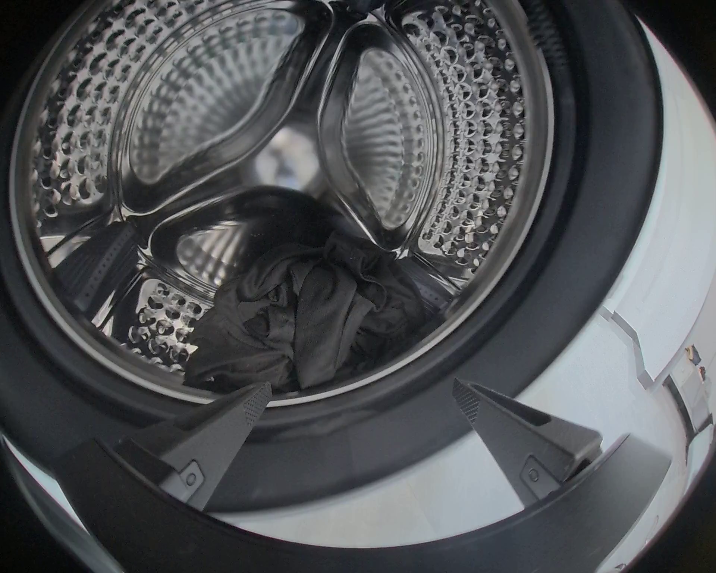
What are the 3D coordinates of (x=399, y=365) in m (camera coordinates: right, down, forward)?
(0.033, 0.063, 0.144)

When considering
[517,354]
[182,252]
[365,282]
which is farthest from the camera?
[182,252]

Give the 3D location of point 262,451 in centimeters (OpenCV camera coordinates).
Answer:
(-5.9, 10.3, 9.0)

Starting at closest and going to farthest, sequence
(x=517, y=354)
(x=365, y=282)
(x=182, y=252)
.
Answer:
1. (x=517, y=354)
2. (x=365, y=282)
3. (x=182, y=252)

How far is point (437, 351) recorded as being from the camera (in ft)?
0.46

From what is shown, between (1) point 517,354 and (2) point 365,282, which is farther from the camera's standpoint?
(2) point 365,282

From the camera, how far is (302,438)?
0.10 metres

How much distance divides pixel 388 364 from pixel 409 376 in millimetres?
19

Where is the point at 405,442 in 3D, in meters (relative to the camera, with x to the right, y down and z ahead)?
(0.032, 0.103, 0.104)

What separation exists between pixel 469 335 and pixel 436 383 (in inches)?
1.74

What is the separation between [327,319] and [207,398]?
10.4 centimetres

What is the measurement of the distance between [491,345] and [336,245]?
0.15 metres

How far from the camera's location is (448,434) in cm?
9.9

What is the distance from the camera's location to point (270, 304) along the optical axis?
5.71 inches

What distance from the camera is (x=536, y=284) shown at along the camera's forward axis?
0.10 metres

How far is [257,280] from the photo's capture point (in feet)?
0.49

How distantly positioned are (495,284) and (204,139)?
1.076 feet

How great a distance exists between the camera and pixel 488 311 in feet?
0.42

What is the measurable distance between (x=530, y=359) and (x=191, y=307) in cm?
38.9

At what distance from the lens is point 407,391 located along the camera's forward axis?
13.0cm

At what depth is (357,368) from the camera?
0.14 meters

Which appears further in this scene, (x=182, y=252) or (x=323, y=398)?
(x=182, y=252)
